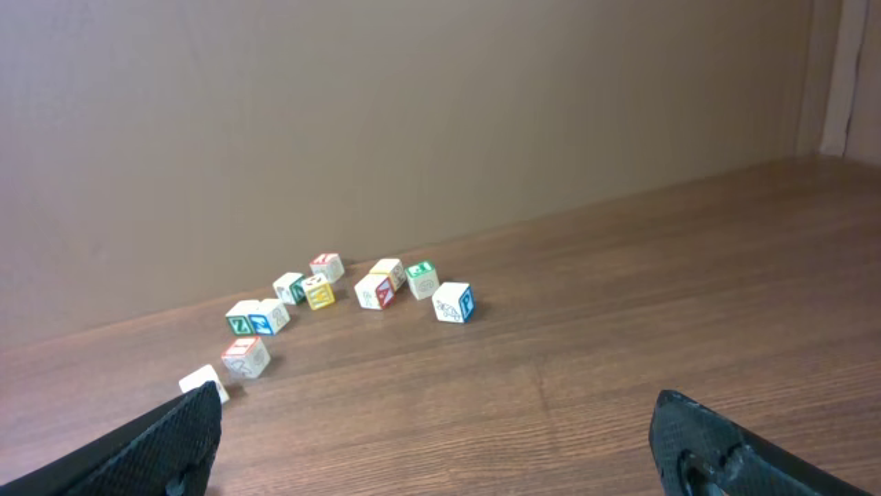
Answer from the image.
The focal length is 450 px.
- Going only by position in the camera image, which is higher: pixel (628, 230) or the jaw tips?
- Pixel (628, 230)
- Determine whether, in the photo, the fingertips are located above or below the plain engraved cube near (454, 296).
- Below
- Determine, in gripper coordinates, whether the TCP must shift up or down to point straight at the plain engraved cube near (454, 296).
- Down
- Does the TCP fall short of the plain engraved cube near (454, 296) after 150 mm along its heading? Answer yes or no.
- Yes
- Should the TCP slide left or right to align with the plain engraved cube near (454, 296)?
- Right
